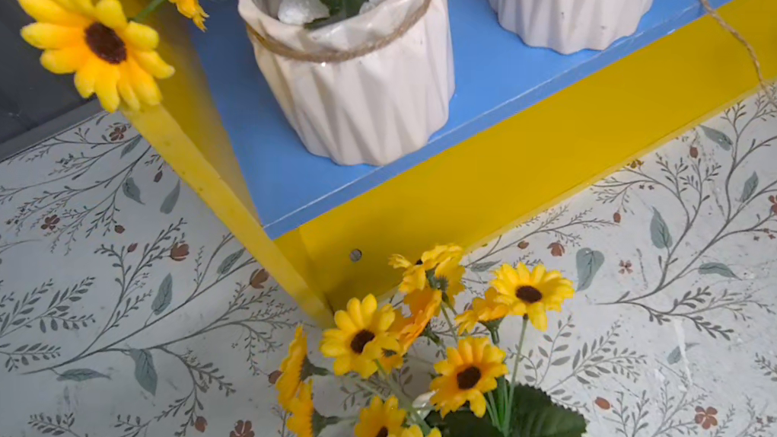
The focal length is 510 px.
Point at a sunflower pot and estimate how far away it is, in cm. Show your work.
Location: (360, 76)
Opposite edges: (269, 85), (447, 13)
Size in pixels = √((447 - 269)² + (85 - 13)²) = 192 px
Physical size ≈ 8.0 cm
Distance from the camera = focal length · physical size / size in pixels = 510 · 8.0 / 192 = 21.2 cm
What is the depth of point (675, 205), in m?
0.384
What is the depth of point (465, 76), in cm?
27.5
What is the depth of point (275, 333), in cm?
37.1
